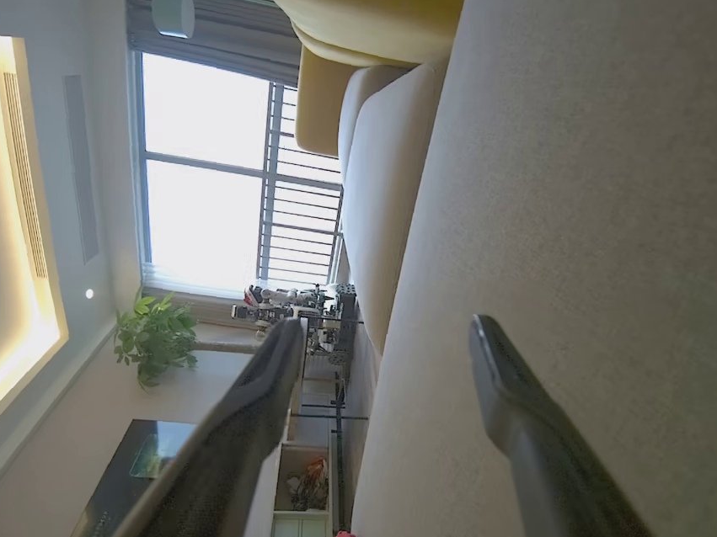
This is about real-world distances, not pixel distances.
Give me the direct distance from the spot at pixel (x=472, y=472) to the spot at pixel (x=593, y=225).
15.8cm
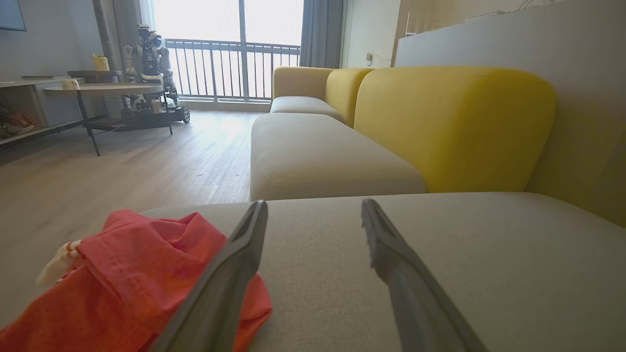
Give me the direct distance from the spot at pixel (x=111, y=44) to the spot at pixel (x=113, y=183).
237.9cm
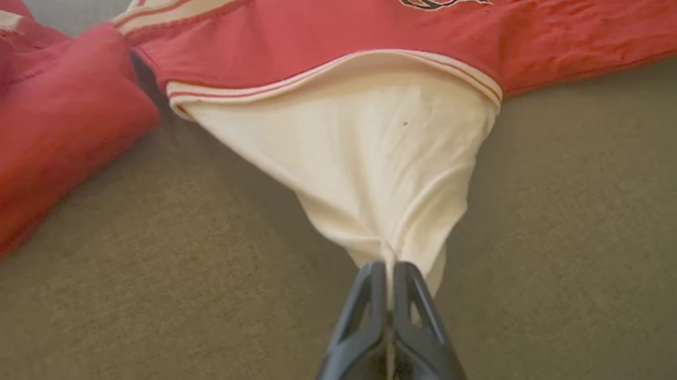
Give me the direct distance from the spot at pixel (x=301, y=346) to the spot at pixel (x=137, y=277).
6.6cm
